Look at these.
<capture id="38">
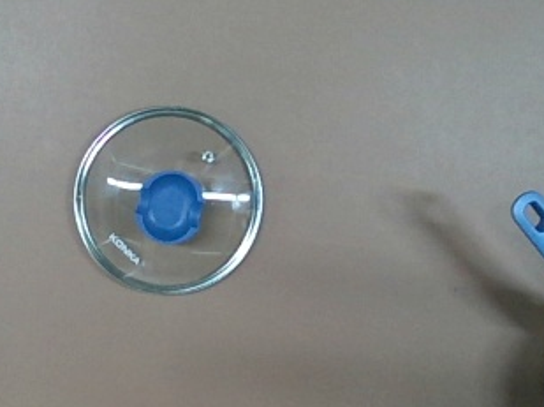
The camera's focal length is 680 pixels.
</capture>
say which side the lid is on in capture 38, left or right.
left

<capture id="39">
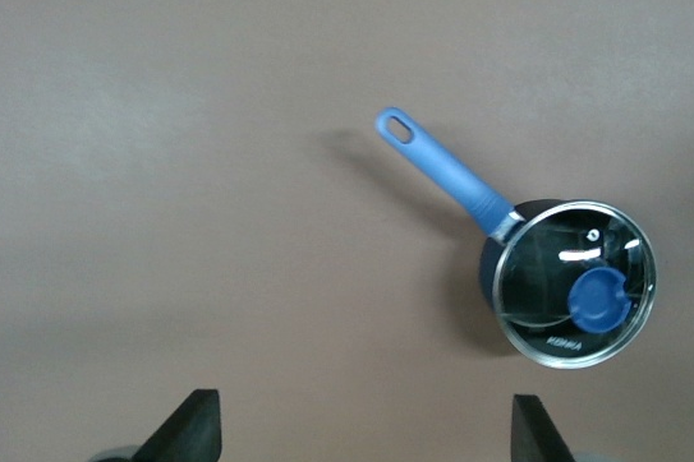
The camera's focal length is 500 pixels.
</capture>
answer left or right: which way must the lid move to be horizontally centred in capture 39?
left

